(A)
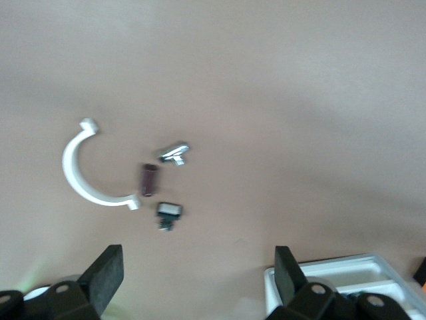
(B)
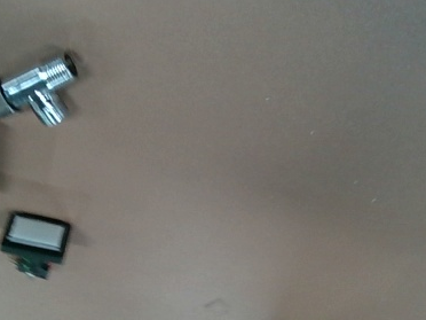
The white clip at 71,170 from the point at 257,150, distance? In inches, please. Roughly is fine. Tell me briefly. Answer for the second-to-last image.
It's about 14 inches.
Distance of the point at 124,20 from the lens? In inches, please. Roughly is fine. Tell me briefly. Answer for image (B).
I'd estimate 10 inches.
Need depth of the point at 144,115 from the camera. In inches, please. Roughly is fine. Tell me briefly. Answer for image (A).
The depth is 19 inches.
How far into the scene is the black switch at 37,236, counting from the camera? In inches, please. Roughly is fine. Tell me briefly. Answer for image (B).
Close to 13 inches.
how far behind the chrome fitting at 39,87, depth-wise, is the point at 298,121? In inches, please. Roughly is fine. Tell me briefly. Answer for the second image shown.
By about 2 inches.
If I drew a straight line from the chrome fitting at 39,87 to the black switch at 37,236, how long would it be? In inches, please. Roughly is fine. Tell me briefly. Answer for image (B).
roughly 5 inches
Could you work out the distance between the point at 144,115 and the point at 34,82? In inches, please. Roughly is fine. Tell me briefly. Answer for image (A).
Somewhere around 8 inches.
